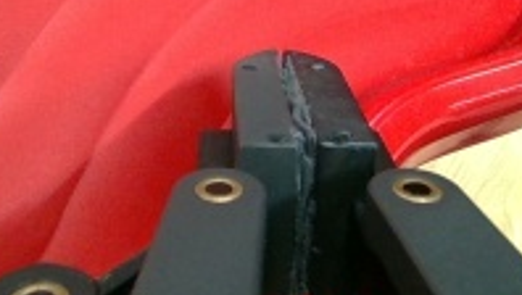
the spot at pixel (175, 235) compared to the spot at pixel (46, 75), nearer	spot at pixel (175, 235)
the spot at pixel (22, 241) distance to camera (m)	0.10
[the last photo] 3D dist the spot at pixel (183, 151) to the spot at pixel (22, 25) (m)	0.04
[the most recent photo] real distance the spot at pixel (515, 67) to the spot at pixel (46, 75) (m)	0.10
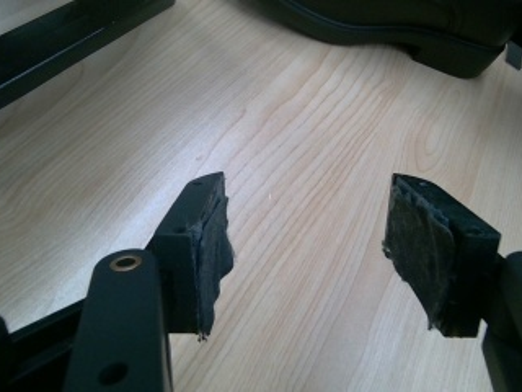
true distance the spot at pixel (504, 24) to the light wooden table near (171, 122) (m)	0.29
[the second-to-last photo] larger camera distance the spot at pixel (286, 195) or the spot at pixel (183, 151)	spot at pixel (183, 151)
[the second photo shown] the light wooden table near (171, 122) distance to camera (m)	0.22
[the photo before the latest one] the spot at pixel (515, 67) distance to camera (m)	0.13
